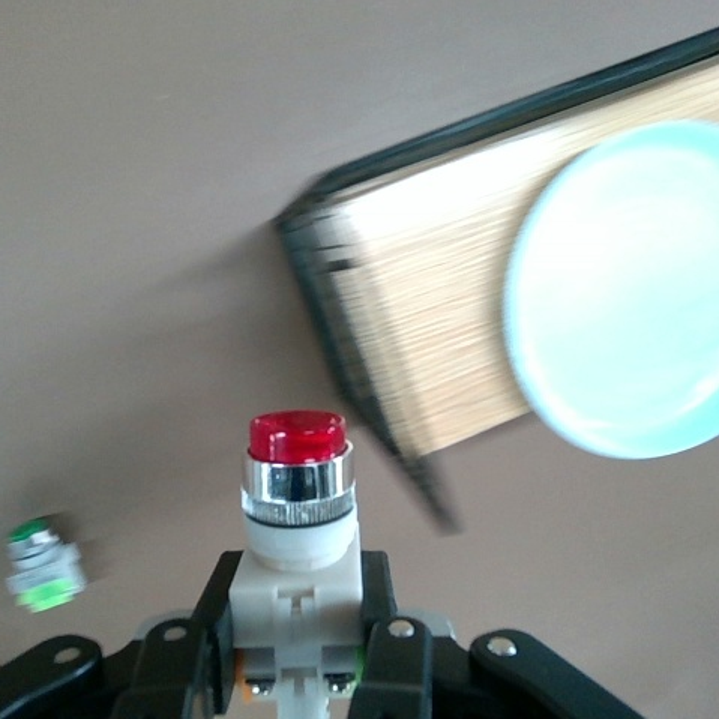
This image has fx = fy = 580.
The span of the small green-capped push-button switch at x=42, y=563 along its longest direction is 6.8cm.
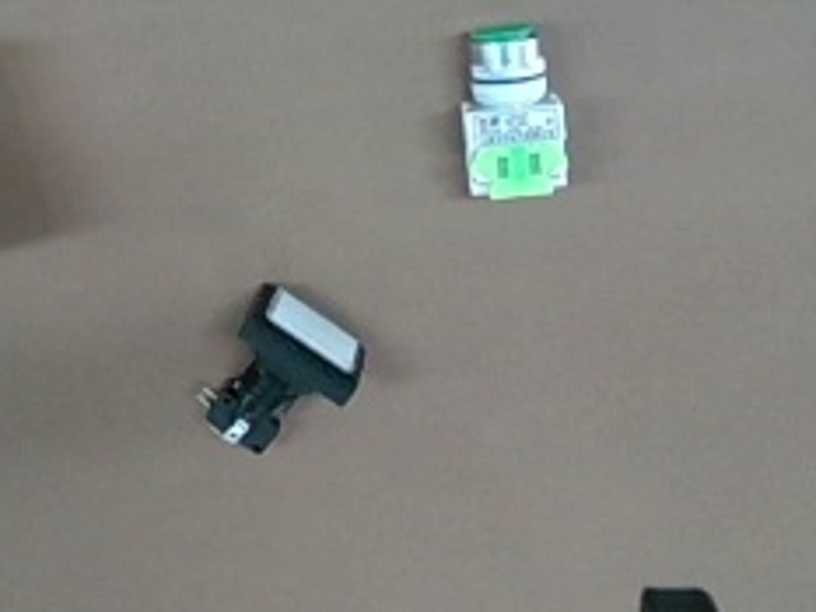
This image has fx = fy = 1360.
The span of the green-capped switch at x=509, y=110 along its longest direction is 6.5cm.
